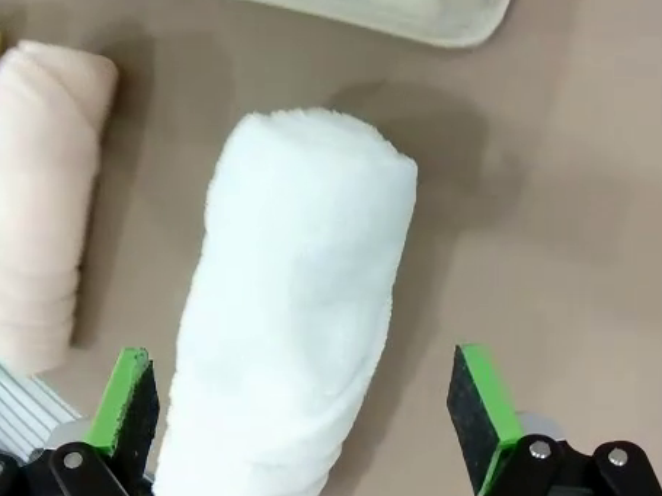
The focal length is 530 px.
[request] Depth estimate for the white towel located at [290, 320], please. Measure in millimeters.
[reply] About 189 mm from the camera.
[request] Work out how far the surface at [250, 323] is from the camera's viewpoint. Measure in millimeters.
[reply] 192 mm or so.
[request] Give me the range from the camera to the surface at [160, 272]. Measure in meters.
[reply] I'd estimate 0.305 m.
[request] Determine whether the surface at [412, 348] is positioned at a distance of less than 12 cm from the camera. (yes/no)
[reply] No
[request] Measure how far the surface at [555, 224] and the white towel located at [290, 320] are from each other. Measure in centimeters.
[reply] Just about 12.3 cm.
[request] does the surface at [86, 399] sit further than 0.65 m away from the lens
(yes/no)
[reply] No
